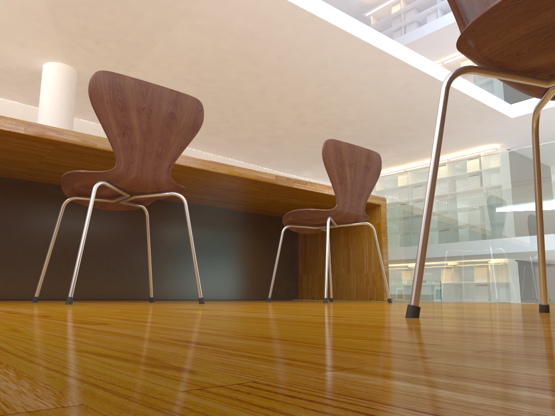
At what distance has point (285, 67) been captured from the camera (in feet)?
21.0

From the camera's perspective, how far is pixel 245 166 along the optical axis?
402 inches

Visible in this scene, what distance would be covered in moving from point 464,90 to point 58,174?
602 cm

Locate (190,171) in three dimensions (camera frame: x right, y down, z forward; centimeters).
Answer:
(-38, -16, 210)

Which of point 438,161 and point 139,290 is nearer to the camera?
point 438,161

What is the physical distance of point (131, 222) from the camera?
259 centimetres

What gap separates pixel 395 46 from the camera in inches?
236

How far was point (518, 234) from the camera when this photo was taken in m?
2.37

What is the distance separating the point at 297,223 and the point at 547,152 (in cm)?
126

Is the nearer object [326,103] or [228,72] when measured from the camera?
[228,72]

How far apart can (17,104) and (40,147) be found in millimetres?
6677

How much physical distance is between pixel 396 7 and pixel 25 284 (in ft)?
35.9

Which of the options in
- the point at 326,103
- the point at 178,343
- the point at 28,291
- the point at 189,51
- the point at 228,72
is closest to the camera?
the point at 178,343

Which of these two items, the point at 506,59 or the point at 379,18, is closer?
the point at 506,59

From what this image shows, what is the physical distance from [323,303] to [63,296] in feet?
4.32

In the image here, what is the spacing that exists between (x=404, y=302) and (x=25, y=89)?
22.1 feet

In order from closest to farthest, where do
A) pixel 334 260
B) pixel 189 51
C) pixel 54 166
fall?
pixel 54 166
pixel 334 260
pixel 189 51

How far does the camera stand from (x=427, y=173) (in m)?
2.77

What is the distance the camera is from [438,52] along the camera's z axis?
9440 millimetres

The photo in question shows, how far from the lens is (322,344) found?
27 cm

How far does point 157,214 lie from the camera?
8.83ft

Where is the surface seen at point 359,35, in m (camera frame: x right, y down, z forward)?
(0.96, -2.02, 5.63)

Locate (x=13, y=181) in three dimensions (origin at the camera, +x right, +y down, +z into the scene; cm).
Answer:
(-123, -12, 225)
